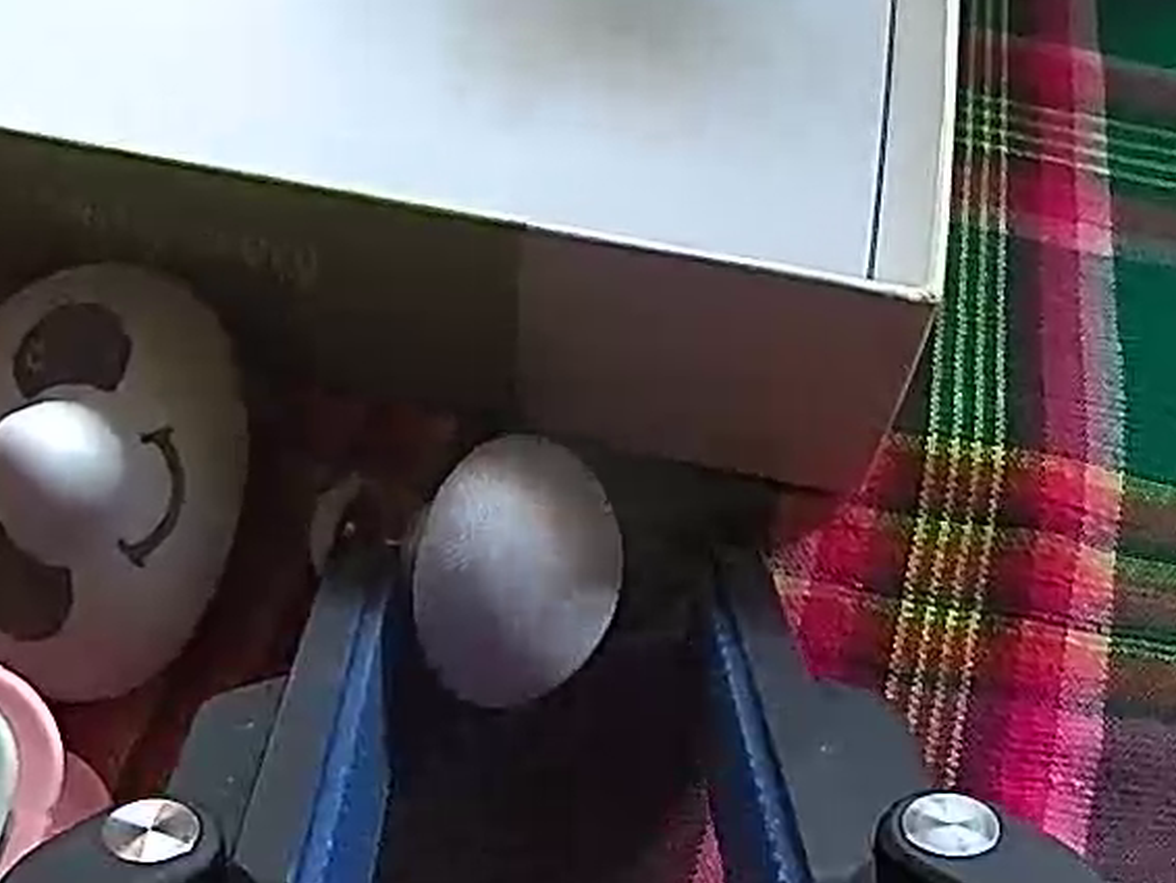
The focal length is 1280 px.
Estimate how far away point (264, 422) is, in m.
0.14
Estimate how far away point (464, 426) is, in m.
0.14
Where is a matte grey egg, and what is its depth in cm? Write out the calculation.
Location: (516, 568)
Endpoints: (453, 697), (575, 453)
Size in the image = sqrt((575 - 453)**2 + (697 - 453)**2) = 273 px
Actual size ~ 2.6 cm
Depth = focal length * actual size / size in the image = 1280 * 2.6 / 273 = 12.2 cm
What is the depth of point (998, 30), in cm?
18.8
